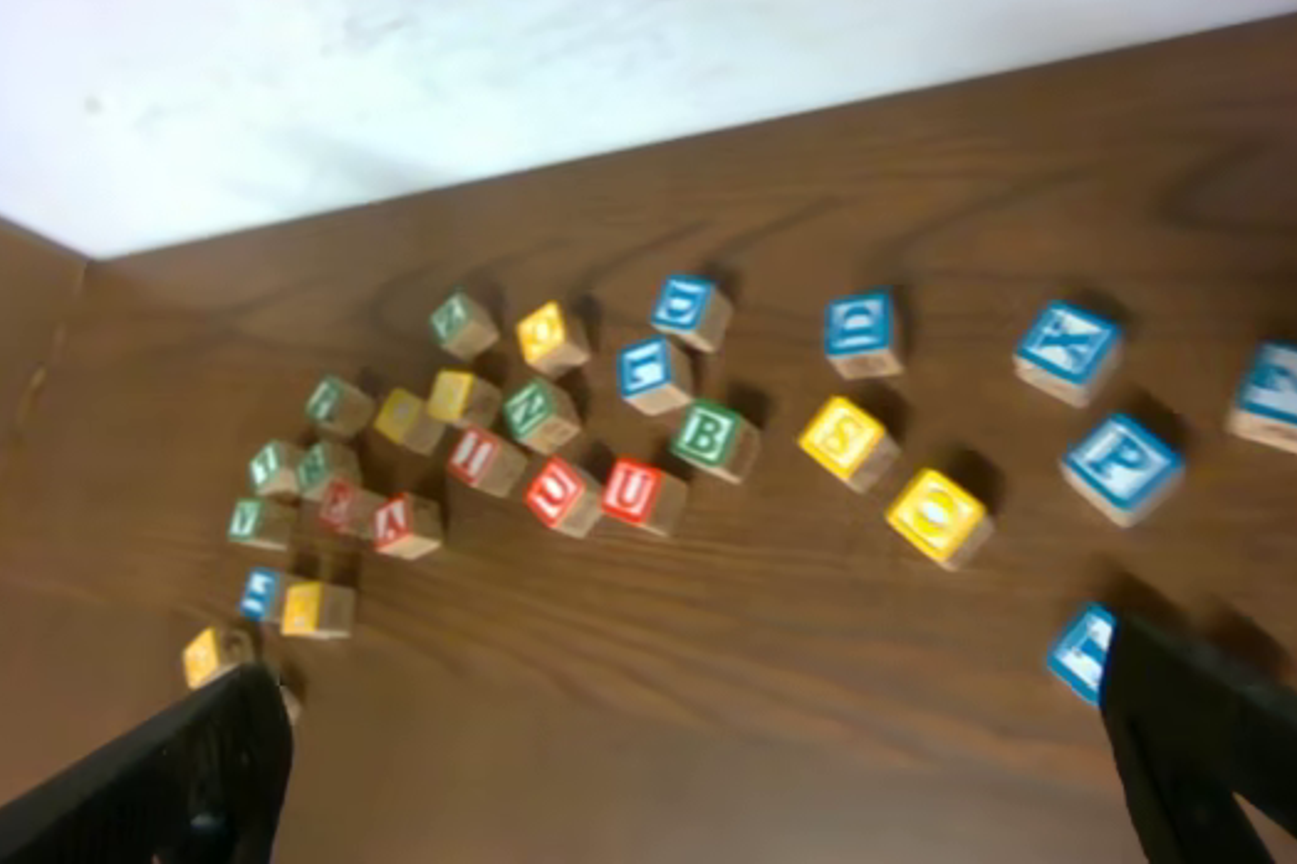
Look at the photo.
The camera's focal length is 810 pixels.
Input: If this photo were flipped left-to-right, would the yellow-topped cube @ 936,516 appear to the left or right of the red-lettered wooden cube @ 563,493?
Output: left
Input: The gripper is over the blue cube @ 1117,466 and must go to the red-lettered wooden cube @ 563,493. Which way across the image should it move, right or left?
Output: left
